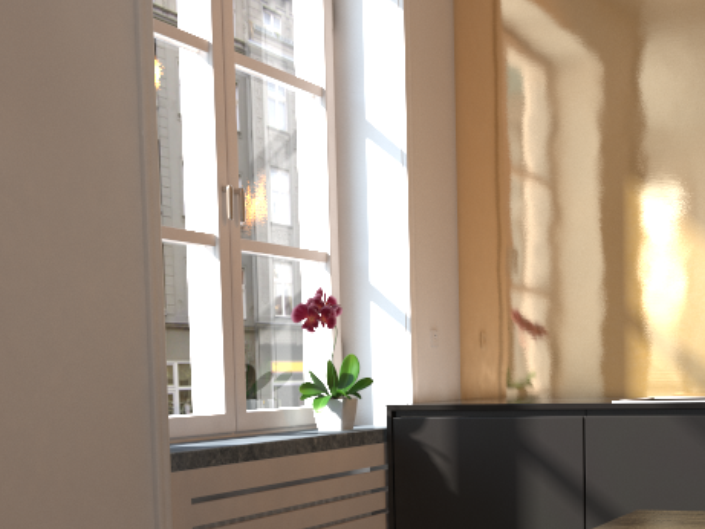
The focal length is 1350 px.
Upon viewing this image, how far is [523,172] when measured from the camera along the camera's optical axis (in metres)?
4.84

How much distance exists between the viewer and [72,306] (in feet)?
9.57

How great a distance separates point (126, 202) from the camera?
3.12 m

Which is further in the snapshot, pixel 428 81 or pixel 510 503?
pixel 428 81

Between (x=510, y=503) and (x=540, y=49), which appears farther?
(x=540, y=49)

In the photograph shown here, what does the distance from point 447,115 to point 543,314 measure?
77 cm

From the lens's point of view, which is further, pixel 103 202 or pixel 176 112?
pixel 176 112

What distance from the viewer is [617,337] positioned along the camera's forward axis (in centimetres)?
465

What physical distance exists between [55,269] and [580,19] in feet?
8.25

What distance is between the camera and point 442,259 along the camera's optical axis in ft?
15.7

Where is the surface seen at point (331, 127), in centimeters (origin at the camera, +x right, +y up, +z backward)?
(-7, 44, -459)

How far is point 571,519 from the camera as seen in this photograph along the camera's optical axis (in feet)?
13.0

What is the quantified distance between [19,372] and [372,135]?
2.07 m

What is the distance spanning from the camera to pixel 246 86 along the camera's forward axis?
174 feet

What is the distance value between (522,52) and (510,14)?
14 cm

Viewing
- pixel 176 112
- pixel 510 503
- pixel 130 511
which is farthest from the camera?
pixel 176 112

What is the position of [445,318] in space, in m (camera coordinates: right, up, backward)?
(0.33, -0.19, -4.80)

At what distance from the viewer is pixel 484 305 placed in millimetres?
4877

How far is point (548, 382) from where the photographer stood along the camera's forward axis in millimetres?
4752

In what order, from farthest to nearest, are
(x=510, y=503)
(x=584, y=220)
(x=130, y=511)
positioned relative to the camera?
(x=584, y=220), (x=510, y=503), (x=130, y=511)

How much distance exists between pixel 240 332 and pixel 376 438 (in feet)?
1.88

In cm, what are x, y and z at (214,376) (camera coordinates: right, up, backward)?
(-144, -118, -1432)

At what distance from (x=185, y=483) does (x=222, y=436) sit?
65 centimetres
